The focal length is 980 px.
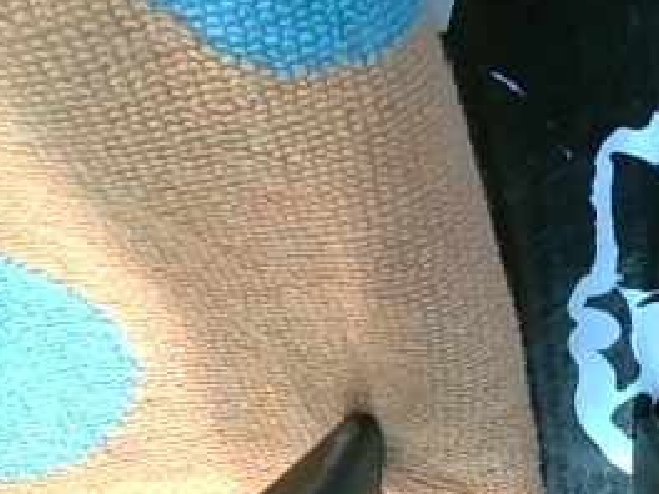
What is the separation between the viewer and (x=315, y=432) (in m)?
0.145

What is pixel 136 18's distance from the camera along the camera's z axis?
0.105 m

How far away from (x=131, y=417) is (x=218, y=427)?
0.013 m

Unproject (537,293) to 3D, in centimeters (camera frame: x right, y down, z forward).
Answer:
(2.9, 0.6, 13.5)

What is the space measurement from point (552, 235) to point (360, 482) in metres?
0.041

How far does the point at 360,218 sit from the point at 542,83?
0.091ft

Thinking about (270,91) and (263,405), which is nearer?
(270,91)

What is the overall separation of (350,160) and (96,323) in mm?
47

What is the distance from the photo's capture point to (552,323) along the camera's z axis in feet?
0.448

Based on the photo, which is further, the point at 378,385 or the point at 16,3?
the point at 378,385

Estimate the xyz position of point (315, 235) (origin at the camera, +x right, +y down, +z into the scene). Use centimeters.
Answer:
(-0.1, -0.1, 12.0)

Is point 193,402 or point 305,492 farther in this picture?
point 193,402

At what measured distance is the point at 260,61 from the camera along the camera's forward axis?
0.107 metres

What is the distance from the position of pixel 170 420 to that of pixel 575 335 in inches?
2.38

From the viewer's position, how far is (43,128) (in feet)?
0.383

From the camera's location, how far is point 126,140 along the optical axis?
0.116m

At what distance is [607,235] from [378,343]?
34mm

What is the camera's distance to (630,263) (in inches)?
5.05

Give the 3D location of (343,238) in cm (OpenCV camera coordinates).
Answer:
(0.2, -0.1, 12.0)

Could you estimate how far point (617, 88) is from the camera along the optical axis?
0.116 meters

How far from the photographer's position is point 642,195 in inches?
4.83
